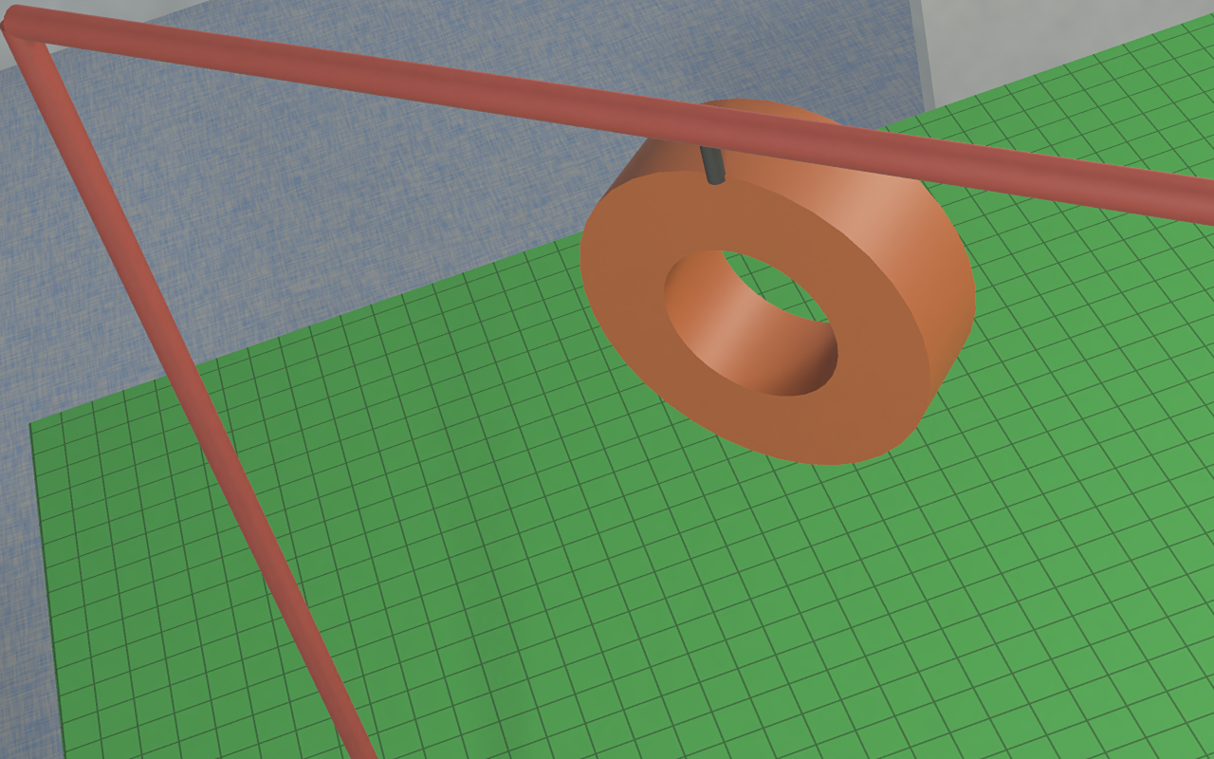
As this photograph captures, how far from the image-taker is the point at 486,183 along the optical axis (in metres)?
2.50

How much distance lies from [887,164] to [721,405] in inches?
2.99

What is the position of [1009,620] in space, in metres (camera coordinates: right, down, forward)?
(0.148, 0.088, 0.803)

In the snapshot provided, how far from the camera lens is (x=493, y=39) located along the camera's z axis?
271.3 centimetres

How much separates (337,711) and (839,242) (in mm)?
244

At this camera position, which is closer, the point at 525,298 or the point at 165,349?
the point at 165,349

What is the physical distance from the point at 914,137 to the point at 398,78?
0.09 metres

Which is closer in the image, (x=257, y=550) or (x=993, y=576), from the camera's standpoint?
(x=257, y=550)

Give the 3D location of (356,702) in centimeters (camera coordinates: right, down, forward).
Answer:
(-9.7, 12.4, 84.2)

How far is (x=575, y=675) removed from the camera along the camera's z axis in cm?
82.8

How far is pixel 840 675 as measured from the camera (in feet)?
2.63

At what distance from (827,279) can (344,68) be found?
8.8 centimetres

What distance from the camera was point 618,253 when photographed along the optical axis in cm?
36.5

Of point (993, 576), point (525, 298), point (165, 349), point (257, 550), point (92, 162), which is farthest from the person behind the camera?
point (525, 298)

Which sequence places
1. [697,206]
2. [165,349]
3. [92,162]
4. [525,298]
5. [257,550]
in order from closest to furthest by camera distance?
1. [697,206]
2. [92,162]
3. [165,349]
4. [257,550]
5. [525,298]

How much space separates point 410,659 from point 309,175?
1790 millimetres

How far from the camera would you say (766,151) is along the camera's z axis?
326 mm

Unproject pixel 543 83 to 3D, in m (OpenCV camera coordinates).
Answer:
(-0.010, -0.047, 0.345)

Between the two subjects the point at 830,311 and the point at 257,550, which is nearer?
the point at 830,311

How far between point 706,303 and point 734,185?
0.04 m

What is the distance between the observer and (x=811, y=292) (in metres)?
0.35

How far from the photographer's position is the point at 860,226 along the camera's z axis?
337 mm

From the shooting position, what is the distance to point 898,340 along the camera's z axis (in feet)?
1.13
